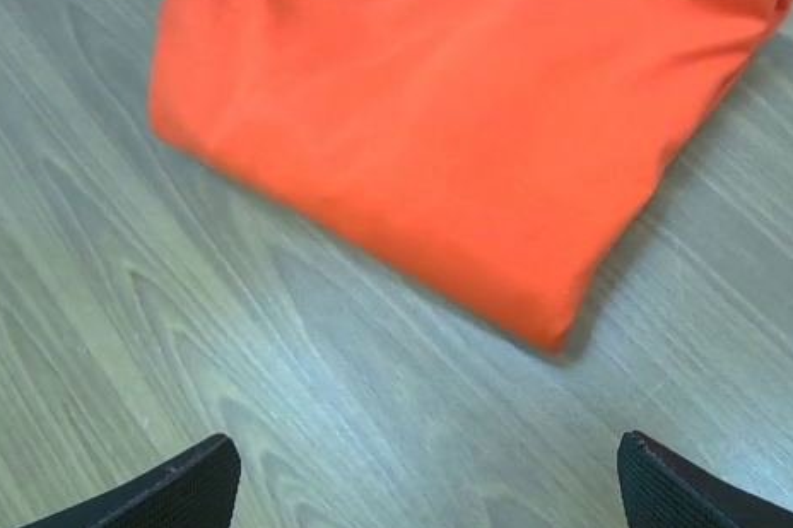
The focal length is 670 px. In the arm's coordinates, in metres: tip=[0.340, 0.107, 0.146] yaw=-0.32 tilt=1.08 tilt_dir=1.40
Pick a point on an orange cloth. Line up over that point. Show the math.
Orange cloth: at (474, 110)
Going straight down, the gripper lands at: (526, 466)
Error right in the image ≈ -0.012 m
Error up in the image ≈ 0.147 m
Image right, in the arm's axes = (cos(yaw), sin(yaw)) = (cos(-0.32), sin(-0.32)) = (0.949, -0.315)
Image up, in the arm's axes = (-sin(yaw), cos(yaw)) = (0.315, 0.949)
Move = error right · image right + error up · image up = -0.012 · (0.949, -0.315) + 0.147 · (0.315, 0.949) = (0.035, 0.143) m
Target = tip + move = (0.340, 0.107) + (0.035, 0.143) = (0.375, 0.250) m
Length of the move = √(0.035² + 0.143²) = 0.147 m
Lined up already (within 0.02 m)? 0.147 ≥ 0.02, so no
